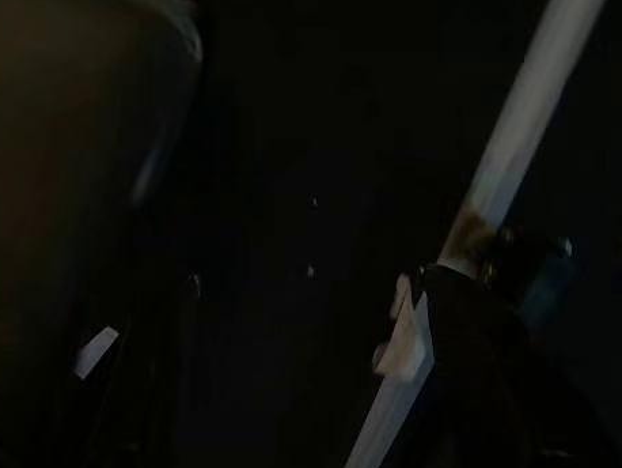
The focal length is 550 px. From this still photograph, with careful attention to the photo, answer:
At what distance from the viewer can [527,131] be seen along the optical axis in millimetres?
379

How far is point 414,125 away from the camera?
40.2cm

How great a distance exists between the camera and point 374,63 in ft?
1.27

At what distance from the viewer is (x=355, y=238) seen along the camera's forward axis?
1.412 ft

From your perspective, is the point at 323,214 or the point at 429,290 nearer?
the point at 429,290

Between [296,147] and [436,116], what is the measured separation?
0.10m

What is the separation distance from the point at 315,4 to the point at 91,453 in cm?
36.1

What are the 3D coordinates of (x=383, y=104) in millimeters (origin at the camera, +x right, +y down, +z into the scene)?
(52, -93, 397)

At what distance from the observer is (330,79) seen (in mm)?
392

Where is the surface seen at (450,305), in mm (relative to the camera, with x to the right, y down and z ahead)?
(24, 12, 100)

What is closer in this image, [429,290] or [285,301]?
[429,290]

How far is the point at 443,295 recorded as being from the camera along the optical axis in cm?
10.3

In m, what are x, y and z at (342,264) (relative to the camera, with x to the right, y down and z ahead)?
(0.024, 0.024, 0.438)

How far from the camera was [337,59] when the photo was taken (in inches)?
15.23

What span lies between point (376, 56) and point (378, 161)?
7.5 cm

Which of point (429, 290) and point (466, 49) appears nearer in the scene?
point (429, 290)

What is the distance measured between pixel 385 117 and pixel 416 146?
3.1 centimetres

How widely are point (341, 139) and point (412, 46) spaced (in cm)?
8.0

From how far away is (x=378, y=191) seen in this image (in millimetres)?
418

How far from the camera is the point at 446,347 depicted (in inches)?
3.86

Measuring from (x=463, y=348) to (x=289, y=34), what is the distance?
333 mm
